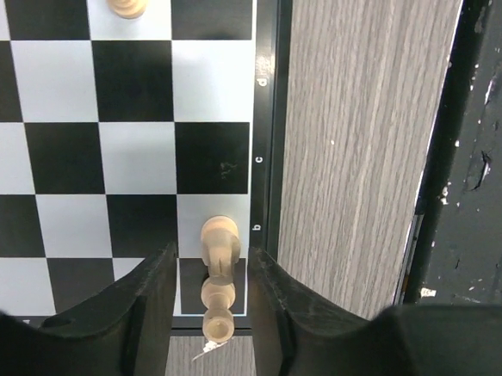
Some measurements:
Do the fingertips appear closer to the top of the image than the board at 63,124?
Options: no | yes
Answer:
no
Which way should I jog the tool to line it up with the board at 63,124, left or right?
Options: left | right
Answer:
left
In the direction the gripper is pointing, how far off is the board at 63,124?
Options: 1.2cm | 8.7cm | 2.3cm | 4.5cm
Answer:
4.5cm
